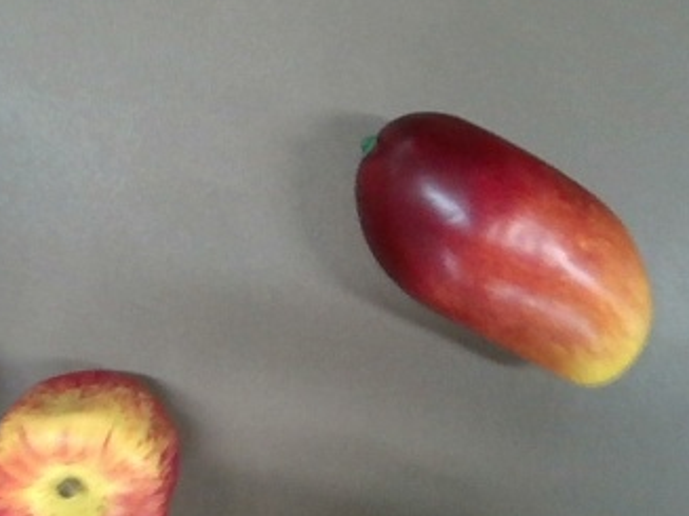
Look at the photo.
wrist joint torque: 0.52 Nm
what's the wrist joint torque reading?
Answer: 0.52 Nm
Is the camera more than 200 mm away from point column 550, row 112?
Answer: Yes.
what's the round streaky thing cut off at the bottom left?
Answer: It looks like an apple, possibly a fake one.
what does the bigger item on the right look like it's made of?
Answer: It looks like painted plastic or foam with a glossy finish.
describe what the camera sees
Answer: A shiny dark red to yellow mango and part of a streaked red and yellow apple, both artificial-looking, sit on a plain grey surface.
